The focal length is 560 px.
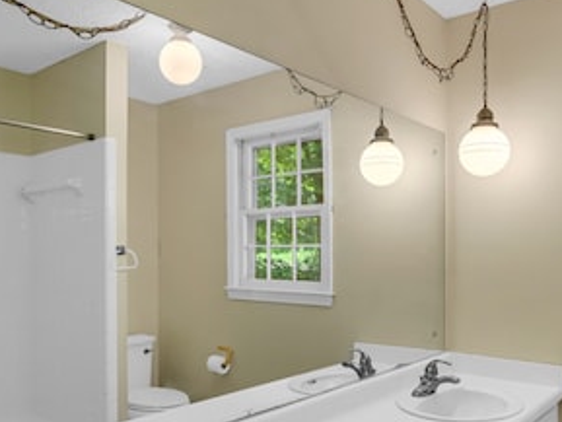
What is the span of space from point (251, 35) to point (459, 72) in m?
1.35

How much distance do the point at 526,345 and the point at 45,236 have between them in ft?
6.72

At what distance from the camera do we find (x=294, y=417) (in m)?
1.67

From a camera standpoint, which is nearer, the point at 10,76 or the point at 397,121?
the point at 10,76

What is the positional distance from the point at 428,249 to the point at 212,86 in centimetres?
136

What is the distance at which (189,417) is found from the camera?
4.78ft

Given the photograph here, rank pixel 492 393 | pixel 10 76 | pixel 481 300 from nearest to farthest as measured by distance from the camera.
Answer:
pixel 10 76
pixel 492 393
pixel 481 300

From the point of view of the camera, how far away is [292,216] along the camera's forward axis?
1.87 m

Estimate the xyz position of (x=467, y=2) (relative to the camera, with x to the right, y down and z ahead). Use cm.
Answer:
(84, -92, 257)

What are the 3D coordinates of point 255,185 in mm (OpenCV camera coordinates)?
(-77, -72, 1767)

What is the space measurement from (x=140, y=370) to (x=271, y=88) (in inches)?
36.9

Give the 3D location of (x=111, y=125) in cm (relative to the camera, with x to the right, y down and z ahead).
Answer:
(-40, -19, 135)

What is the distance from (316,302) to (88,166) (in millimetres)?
938

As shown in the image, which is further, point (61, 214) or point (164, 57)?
point (164, 57)

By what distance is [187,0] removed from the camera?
1.53 metres

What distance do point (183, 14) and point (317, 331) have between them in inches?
42.5

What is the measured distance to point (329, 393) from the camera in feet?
6.09

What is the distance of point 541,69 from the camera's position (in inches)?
95.7

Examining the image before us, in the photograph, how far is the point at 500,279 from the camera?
246 cm

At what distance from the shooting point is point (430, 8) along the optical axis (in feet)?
8.63

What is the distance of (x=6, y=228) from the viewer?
1118 millimetres

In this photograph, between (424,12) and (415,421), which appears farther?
(424,12)

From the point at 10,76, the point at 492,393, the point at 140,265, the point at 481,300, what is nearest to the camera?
the point at 10,76
